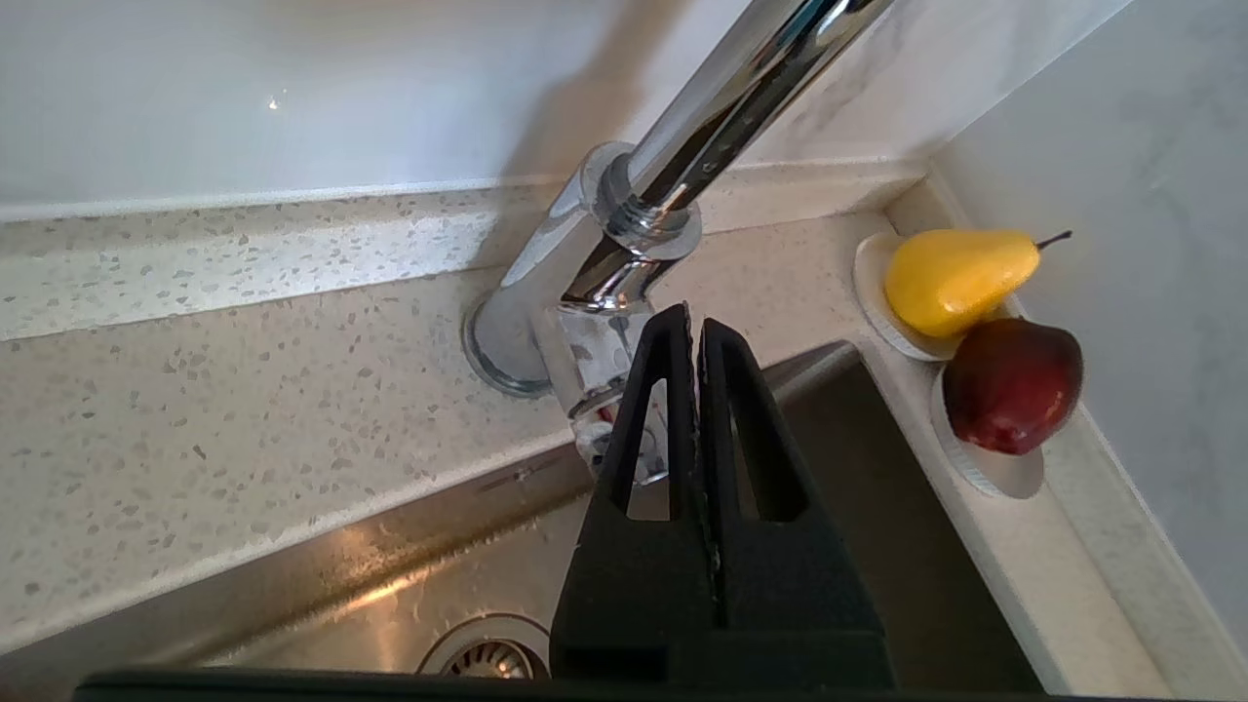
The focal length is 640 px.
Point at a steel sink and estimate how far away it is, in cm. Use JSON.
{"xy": [937, 546], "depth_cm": 44.3}
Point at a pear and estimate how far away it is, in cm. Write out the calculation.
Pixel: (960, 279)
Edges: (977, 229), (977, 322)
Size in pixels = 322 − 229 = 93 px
True size ≈ 6.3 cm
Depth = focal length × true size ÷ size in pixels = 640 × 6.3 ÷ 93 = 43.4 cm
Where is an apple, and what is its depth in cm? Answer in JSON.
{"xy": [1014, 386], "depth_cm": 40.2}
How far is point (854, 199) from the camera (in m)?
0.489
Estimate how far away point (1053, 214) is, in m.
0.450
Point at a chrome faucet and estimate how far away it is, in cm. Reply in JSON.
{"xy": [625, 253], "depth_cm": 21.9}
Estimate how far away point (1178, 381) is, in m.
0.419
